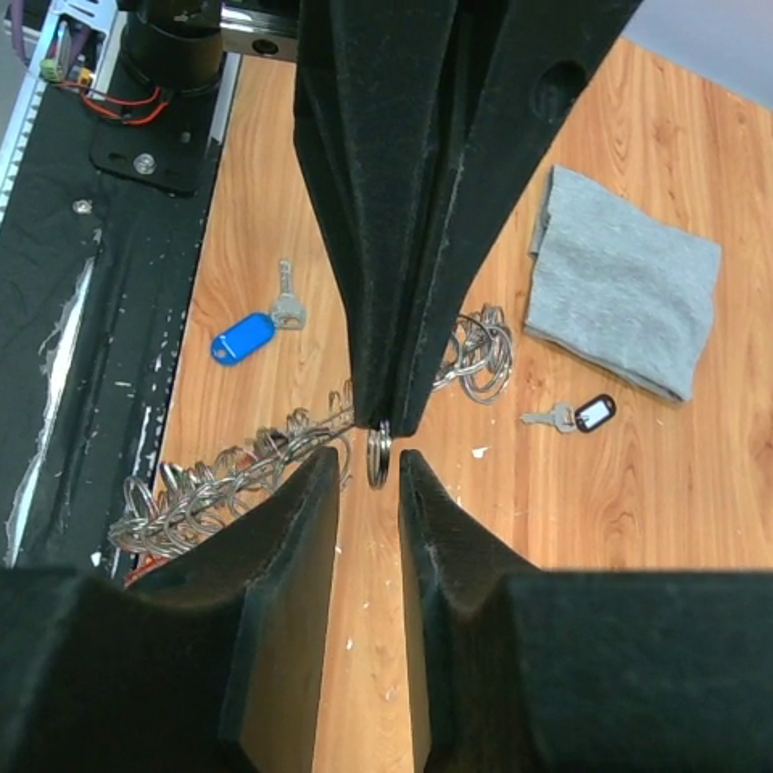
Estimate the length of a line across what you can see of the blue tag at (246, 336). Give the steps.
Actual size ≈ 4.7 cm
Edge pixels: (214, 358), (272, 320)
Size in pixels = √((272 - 214)² + (358 - 320)²) = 69 px
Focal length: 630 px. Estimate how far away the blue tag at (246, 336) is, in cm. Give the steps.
Depth = focal length × actual size / size in pixels = 630 × 4.7 / 69 = 42.9 cm
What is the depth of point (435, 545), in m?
0.088
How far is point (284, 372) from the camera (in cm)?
43.3
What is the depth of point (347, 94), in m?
0.095
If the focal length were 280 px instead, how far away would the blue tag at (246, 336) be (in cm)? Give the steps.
Depth = focal length × actual size / size in pixels = 280 × 4.7 / 69 = 19.1 cm
